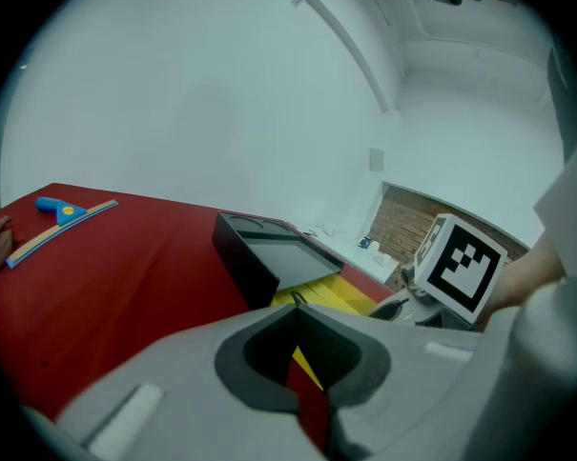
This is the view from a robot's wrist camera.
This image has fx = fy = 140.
> Distance from camera to the spot at pixel column 210, row 229 minus distance to the spot at pixel column 333, row 357: what is it?
27.7 centimetres.
> Estimate the camera's range to the box at column 274, row 258.
24.9 centimetres.
> how far away is the box at column 274, row 258 from the spot at pixel column 236, row 128
43.4 centimetres.
> What distance is the spot at pixel column 409, row 118 from the camera at?
65.6 centimetres.
> In this picture, how far from the camera is the spot at pixel column 193, row 134?
33.8 centimetres.
